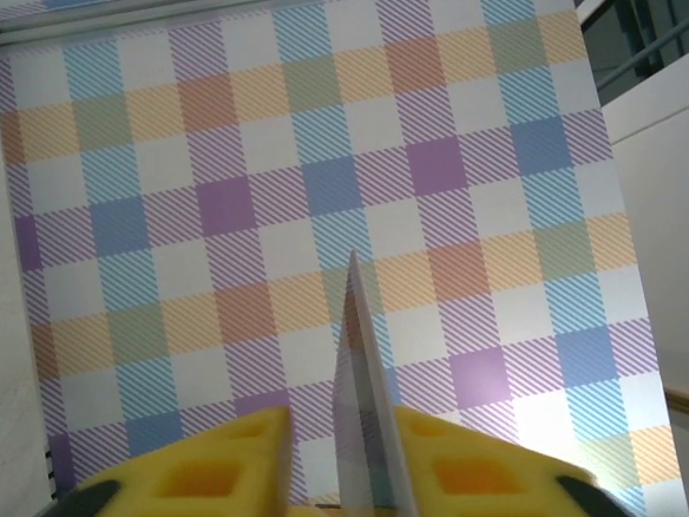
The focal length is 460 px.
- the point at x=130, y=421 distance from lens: 72.2 centimetres
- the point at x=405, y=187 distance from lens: 76.6 centimetres
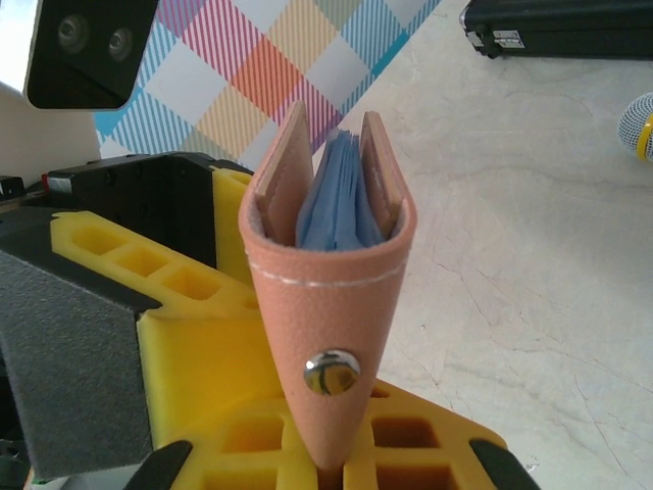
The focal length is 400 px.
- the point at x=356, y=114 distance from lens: 62.9 centimetres
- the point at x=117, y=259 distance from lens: 8.4 centimetres
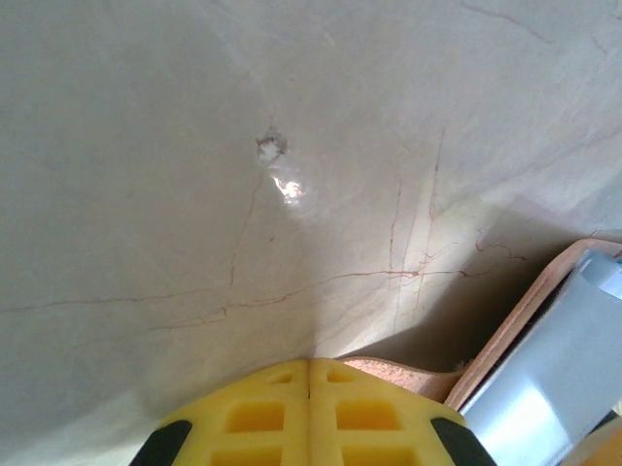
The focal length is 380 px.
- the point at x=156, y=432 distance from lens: 6.0 centimetres
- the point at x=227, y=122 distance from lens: 4.5 centimetres
